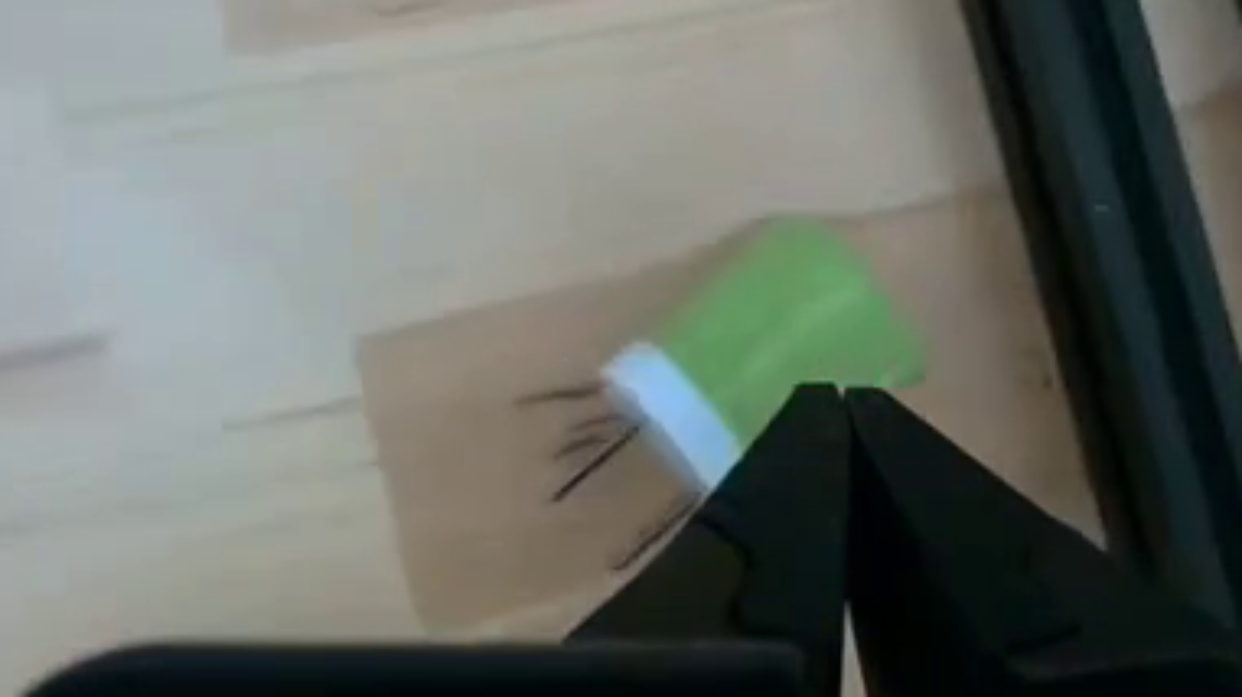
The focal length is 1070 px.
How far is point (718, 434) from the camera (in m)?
0.15
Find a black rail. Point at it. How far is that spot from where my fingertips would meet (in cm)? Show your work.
Where the fingertips would meet: pixel (849, 430), depth ≈ 10.9 cm
Black rail: pixel (1103, 148), depth ≈ 16.3 cm
Forward = object depth - fingertip depth = 16.3 - 10.9 = 5.4 cm
Right of the fingertips ≈ 4.4 cm
Down from the fingertips ≈ -3.4 cm
Distance = sqrt(forward^2 + right^2 + down^2) = sqrt(5.4^2 + 4.4^2 + (-3.4)^2) = 7.8 cm
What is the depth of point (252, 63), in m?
0.15
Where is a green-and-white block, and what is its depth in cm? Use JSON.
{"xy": [751, 340], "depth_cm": 15.6}
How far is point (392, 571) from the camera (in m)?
0.15
